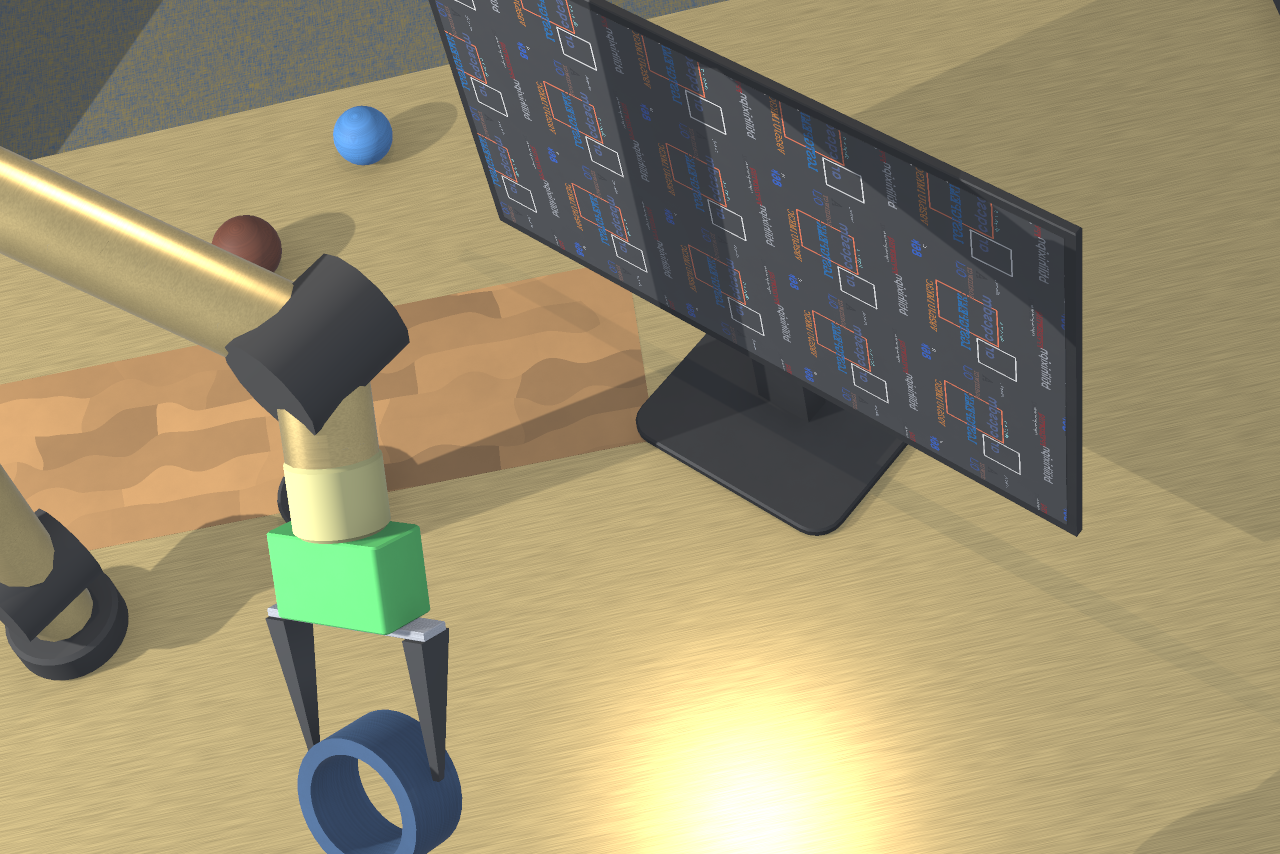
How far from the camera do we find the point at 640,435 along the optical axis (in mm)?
2044

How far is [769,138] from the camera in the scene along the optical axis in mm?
1680

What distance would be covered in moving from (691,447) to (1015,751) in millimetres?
400

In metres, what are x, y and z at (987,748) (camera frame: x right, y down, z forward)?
(0.275, 0.255, 1.826)

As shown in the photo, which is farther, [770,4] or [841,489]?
[770,4]

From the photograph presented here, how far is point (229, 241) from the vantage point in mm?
2170

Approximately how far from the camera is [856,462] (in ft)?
6.511

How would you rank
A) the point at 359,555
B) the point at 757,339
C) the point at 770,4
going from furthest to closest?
the point at 770,4 → the point at 757,339 → the point at 359,555

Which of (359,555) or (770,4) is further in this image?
(770,4)

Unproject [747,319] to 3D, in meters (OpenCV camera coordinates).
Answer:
(0.090, -0.090, 1.922)

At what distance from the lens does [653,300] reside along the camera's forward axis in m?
2.016

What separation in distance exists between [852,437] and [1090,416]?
0.205m

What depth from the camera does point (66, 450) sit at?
84.27 inches

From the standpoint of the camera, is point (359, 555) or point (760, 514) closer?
point (359, 555)

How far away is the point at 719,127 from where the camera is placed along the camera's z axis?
1716mm

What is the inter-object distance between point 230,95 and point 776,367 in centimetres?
194.4

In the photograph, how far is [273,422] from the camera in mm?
2121

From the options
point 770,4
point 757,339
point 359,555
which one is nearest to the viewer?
point 359,555

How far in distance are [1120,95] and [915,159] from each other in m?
0.677

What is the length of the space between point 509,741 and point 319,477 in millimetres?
547

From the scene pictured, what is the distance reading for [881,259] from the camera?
5.588 ft

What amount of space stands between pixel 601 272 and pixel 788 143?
1.337 ft

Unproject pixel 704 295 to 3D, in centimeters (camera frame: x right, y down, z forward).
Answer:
(5.4, -11.1, 194.1)
